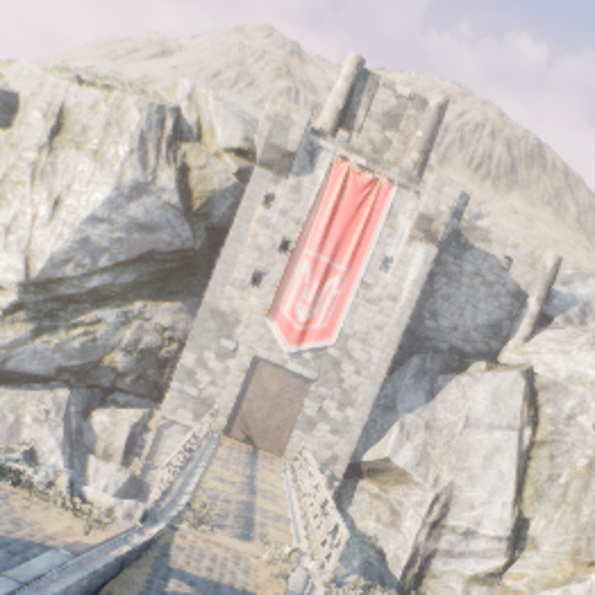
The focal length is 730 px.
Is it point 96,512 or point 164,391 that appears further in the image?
point 164,391

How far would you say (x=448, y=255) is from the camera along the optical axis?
37.7 meters

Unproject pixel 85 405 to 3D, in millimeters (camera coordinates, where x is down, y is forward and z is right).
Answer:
(5198, 34274, -9815)

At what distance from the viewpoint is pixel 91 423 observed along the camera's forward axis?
111ft

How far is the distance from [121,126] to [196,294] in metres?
7.98

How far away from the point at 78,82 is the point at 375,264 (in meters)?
17.4

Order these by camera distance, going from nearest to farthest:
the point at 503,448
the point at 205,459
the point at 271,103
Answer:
the point at 205,459
the point at 503,448
the point at 271,103

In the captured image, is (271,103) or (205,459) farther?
(271,103)

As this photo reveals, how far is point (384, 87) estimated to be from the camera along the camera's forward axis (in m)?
40.6

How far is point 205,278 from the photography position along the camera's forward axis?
1441 inches

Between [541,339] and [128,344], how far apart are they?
20.3m

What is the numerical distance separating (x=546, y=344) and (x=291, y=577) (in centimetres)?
2523

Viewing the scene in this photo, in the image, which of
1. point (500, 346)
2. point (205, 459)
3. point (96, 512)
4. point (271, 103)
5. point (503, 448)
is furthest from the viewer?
point (500, 346)

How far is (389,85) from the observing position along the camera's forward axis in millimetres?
40483

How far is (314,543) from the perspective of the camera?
18.5 meters

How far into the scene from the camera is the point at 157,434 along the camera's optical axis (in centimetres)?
3341

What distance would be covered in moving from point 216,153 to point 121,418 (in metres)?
13.7

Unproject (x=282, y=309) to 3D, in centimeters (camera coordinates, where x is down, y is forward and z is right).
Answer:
(78, 3397, -58)

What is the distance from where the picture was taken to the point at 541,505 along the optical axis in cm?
3135

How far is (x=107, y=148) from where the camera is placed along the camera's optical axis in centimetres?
3541

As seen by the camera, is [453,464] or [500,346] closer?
[453,464]

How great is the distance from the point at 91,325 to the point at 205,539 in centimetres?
2020

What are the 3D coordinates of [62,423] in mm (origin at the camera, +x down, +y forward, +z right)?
(5726, 32420, -10326)
